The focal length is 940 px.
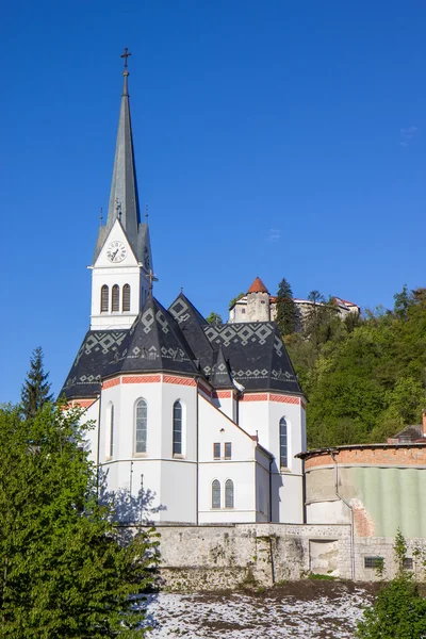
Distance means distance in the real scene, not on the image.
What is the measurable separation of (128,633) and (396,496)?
63.5 ft

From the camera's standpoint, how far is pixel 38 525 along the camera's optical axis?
29.1m

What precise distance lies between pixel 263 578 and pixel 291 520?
14.5 metres

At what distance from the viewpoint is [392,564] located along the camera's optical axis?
4138 cm

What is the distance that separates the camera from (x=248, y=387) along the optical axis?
5609 centimetres

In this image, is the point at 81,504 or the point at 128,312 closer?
the point at 81,504

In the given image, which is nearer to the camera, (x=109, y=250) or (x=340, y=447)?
(x=340, y=447)

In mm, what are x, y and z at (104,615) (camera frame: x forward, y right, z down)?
(26859, -3094, 8459)

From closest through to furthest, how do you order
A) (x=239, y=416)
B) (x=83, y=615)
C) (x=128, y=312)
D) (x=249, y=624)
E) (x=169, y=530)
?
1. (x=83, y=615)
2. (x=249, y=624)
3. (x=169, y=530)
4. (x=239, y=416)
5. (x=128, y=312)

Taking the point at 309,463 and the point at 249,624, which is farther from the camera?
the point at 309,463

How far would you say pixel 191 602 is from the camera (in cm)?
3803

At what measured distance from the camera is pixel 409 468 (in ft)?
140

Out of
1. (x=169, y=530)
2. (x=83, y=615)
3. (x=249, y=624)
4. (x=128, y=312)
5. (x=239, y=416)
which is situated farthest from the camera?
(x=128, y=312)

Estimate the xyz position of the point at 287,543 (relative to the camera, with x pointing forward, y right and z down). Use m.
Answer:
(41.41, 3.27, 9.89)

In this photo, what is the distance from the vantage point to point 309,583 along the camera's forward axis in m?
40.3

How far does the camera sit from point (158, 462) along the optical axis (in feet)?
152

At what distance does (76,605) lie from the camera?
2664 centimetres

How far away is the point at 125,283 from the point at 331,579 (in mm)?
38356

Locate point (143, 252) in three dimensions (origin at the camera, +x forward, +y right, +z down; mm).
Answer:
(75938, -5645, -5386)

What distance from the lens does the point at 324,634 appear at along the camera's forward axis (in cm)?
3397

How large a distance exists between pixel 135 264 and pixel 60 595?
49.7 meters

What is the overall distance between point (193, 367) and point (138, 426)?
14.1 ft

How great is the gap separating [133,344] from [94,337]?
1262cm
